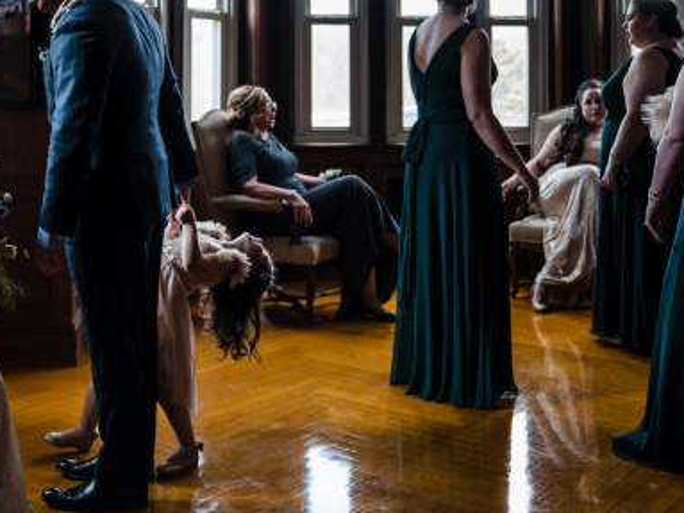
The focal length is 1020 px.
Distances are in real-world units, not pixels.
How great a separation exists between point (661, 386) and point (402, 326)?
1303 mm

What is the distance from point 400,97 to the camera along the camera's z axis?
7.92 m

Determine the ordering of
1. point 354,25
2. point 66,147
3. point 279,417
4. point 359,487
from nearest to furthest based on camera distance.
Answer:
point 66,147, point 359,487, point 279,417, point 354,25

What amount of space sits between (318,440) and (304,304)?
3.23 metres

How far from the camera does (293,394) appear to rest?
4.35m

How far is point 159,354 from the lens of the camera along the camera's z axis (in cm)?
322

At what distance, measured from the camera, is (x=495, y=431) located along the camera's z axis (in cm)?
382

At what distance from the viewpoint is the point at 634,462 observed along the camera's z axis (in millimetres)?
3436

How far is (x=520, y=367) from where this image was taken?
4916 millimetres

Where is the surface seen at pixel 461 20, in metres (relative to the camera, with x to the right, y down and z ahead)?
(0.47, -0.94, 4.12)

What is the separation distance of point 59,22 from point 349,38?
5221mm

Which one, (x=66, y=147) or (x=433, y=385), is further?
(x=433, y=385)

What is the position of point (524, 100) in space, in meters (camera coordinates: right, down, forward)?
(1.41, -1.20, 8.06)

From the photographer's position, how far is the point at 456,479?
3255 millimetres

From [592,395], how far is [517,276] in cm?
286

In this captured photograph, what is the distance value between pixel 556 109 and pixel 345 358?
323cm

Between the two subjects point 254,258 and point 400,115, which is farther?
point 400,115

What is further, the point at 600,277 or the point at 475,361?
the point at 600,277

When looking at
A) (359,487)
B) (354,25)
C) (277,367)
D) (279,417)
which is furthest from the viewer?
(354,25)

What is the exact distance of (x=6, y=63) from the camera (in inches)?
184

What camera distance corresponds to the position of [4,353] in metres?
4.82

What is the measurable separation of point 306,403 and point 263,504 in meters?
1.21

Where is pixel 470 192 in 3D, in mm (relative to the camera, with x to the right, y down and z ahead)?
(510, -255, 4114)
